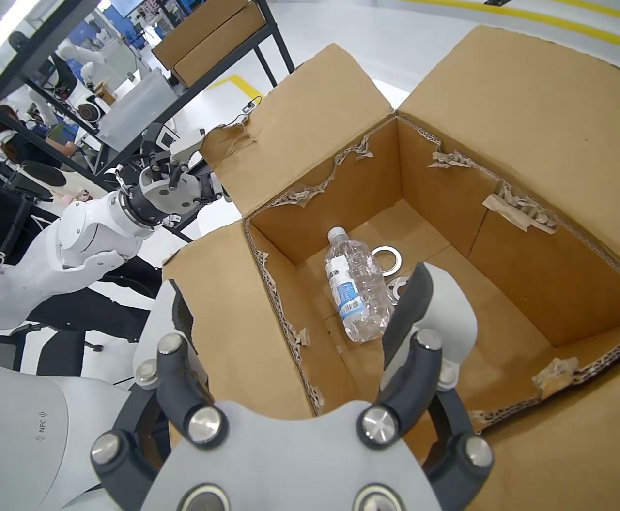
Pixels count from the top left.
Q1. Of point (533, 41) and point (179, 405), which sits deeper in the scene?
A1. The more distant is point (533, 41).

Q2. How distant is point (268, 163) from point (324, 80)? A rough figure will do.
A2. Around 0.14 metres.

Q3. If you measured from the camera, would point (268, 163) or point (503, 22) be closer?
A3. Point (268, 163) is closer.

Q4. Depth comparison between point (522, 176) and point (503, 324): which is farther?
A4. Point (503, 324) is the more distant one.

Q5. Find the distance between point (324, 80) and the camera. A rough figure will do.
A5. Approximately 0.30 metres.

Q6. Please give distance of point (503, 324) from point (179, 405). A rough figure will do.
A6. It's about 0.35 metres.

